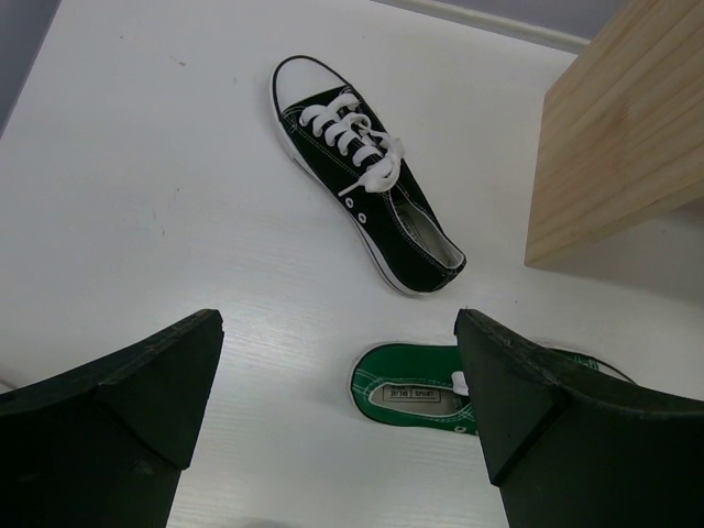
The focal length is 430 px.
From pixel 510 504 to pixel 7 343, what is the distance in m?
0.40

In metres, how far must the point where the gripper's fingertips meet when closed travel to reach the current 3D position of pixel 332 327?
0.23

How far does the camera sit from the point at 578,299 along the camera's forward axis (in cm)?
41.1

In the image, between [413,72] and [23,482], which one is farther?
[413,72]

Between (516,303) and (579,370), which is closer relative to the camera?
(579,370)

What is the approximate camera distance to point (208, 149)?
402 millimetres

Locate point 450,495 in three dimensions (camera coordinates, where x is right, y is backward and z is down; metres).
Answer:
(0.079, -0.355, 0.187)

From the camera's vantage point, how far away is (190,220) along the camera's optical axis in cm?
38.4

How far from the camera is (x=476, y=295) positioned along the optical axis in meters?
0.40

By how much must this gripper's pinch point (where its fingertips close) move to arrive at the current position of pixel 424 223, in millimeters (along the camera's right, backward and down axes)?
(61, -194, -53)

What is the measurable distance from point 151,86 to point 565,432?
45.7cm

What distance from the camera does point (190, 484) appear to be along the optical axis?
0.33 m

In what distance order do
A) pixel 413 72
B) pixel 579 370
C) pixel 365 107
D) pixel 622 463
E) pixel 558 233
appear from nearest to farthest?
pixel 622 463, pixel 579 370, pixel 558 233, pixel 365 107, pixel 413 72

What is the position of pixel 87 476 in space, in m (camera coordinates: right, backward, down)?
(-0.048, -0.077, 0.037)

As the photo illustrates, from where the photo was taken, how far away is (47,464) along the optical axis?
0.220ft

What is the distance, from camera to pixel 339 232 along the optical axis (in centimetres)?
39.8

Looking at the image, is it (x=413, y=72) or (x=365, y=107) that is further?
(x=413, y=72)

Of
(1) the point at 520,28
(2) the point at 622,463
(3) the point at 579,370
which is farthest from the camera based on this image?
(1) the point at 520,28

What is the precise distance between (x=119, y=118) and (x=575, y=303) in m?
0.47

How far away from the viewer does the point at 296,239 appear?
0.39 metres

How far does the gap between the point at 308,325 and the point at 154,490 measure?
0.27m

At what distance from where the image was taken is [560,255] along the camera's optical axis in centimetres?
36.9

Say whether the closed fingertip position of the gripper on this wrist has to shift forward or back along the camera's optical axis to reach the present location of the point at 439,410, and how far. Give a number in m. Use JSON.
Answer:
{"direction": "forward", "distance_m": 0.157}

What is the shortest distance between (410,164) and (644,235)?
251mm

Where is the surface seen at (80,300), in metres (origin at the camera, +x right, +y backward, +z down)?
(-0.230, -0.357, 0.026)

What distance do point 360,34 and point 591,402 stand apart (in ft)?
1.54

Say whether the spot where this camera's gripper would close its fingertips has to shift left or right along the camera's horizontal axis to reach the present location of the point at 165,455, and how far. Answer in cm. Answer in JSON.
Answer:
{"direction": "left", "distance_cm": 4.2}
